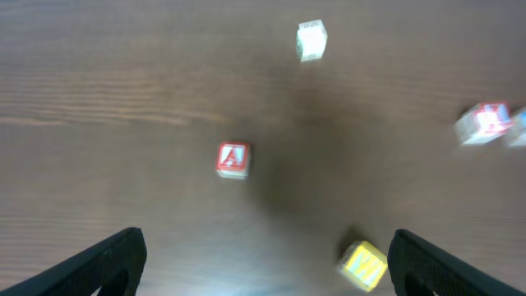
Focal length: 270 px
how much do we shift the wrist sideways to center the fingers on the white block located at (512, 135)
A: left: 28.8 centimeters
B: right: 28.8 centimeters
B: right: 28.8 centimeters
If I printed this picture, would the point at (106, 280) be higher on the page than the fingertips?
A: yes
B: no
B: no
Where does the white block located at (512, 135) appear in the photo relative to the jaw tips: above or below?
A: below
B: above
B: above
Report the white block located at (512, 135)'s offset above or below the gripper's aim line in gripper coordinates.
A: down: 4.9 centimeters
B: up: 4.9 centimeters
A: down: 4.9 centimeters
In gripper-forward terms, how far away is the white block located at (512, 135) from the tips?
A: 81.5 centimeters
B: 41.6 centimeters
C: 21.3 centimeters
C: 21.3 centimeters
